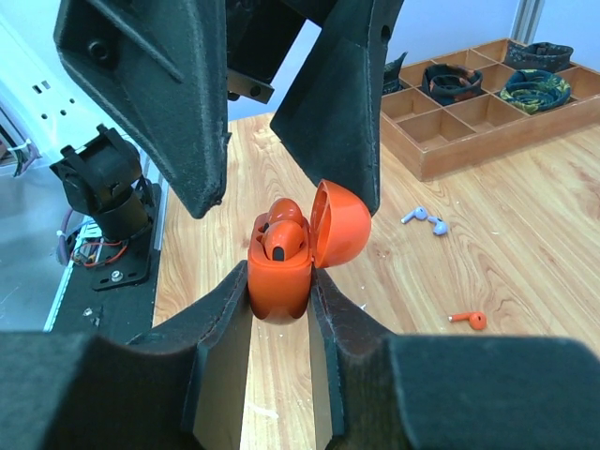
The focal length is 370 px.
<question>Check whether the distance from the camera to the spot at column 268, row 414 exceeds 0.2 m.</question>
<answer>Yes</answer>
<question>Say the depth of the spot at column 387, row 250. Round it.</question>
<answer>0.43 m</answer>
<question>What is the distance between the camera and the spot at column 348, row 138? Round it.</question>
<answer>0.14 m</answer>
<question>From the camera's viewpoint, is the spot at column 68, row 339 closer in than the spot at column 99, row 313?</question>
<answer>Yes</answer>
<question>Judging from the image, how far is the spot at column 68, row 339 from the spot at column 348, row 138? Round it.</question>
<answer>0.13 m</answer>
